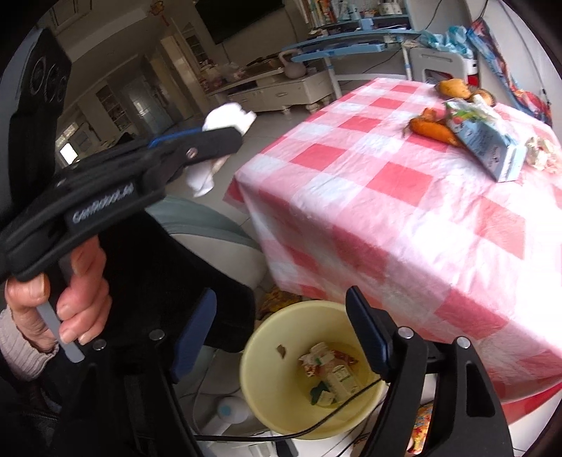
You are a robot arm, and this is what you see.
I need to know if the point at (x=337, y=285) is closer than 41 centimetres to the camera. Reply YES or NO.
YES.
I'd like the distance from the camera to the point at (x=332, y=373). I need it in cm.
Roughly 37.5 centimetres.
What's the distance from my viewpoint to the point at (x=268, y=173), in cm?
Roughly 26.2 centimetres.
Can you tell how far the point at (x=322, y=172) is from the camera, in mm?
Roughly 228 millimetres.
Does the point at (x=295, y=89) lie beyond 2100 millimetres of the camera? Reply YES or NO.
NO.
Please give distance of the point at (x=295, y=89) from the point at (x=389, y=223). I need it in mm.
Roughly 1570 millimetres.
